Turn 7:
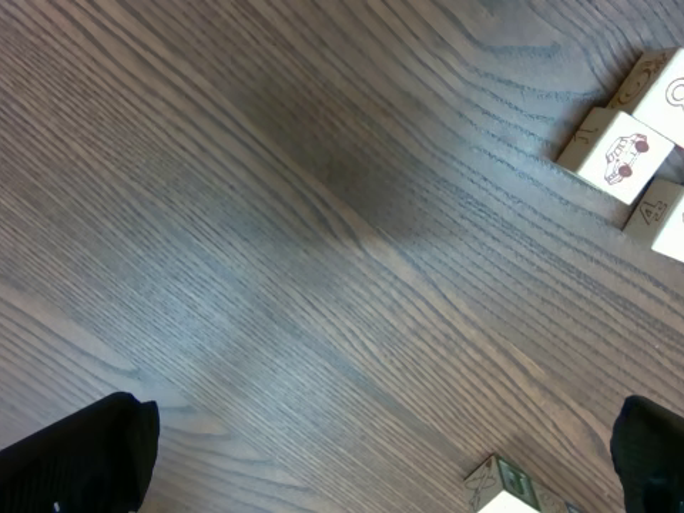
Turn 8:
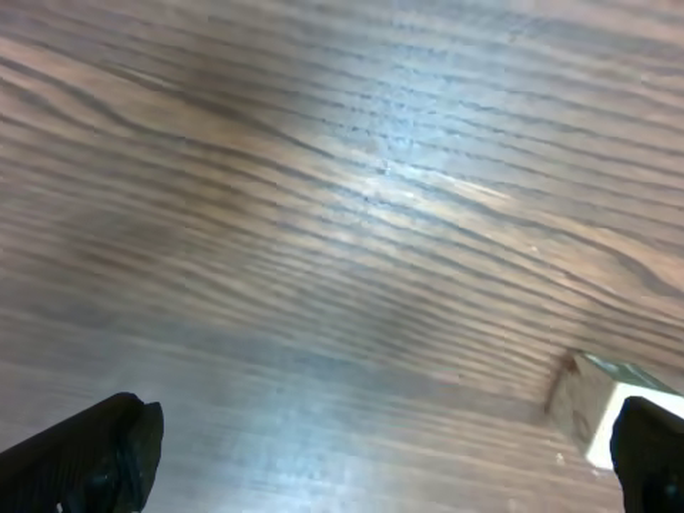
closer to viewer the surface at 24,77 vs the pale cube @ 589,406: The surface at 24,77
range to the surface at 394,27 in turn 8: 14.7cm
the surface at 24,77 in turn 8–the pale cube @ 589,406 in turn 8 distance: 21.1cm
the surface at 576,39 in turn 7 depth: 20.3cm
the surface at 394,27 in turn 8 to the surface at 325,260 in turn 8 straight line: 7.9cm
